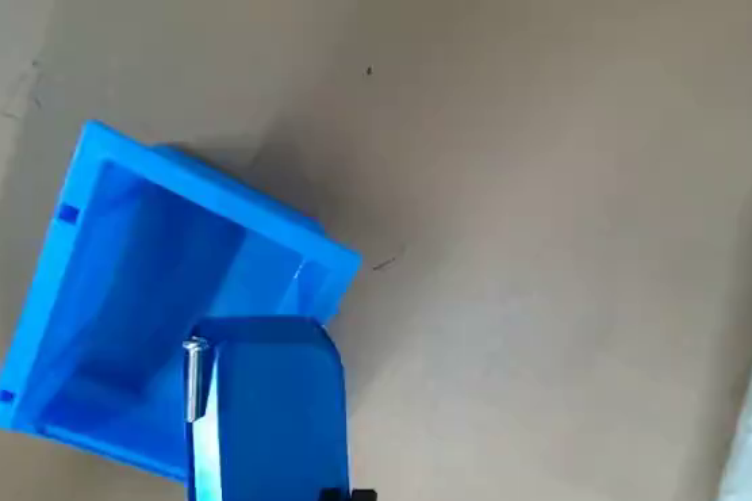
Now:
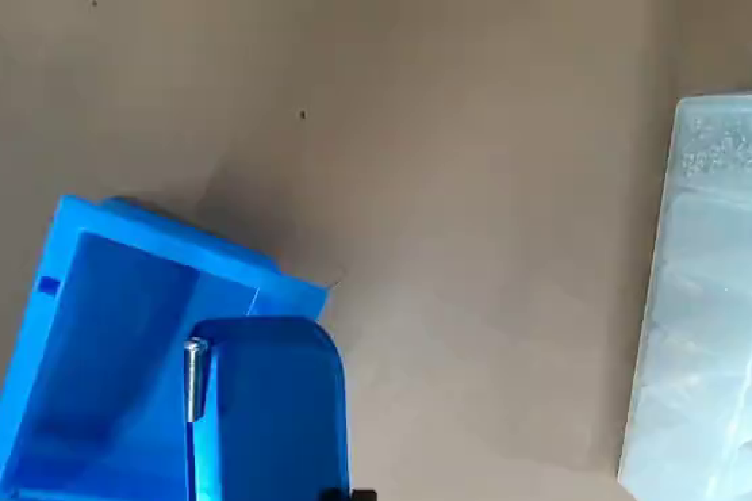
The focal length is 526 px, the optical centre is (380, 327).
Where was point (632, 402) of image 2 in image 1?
[734, 449]
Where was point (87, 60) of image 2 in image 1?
out of view
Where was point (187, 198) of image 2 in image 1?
[240, 151]
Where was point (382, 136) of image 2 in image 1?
[457, 100]
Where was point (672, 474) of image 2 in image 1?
out of view
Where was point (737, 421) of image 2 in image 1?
out of view
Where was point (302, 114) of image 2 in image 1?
[367, 69]
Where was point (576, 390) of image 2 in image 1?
[663, 423]
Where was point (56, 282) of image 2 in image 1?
[76, 211]
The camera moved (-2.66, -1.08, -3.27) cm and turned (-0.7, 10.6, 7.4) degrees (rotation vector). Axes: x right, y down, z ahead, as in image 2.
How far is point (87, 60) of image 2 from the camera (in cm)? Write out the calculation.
Match in image 1: out of view, so can't triangulate
Estimated depth ≈ 24.1 cm
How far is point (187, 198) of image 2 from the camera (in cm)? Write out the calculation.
Match in image 1: (240, 151)
Lens distortion: small
Corrected for the turn = (240, 151) rotated by (0.7, -10.6, -7.4) degrees = (104, 158)
Parallax in x = 104 - 187 = -83 px
Pixels from centre = 104 - 380 = -276 px
Depth = (focal length · move right - pixels from centre · move ahead) / parallax = (526 · (-2.66) - (-276) · (-3.27)) / (-83) = (-1399.16 - 902.52) / (-83) = -2301.68 / (-83) = 27.7 cm
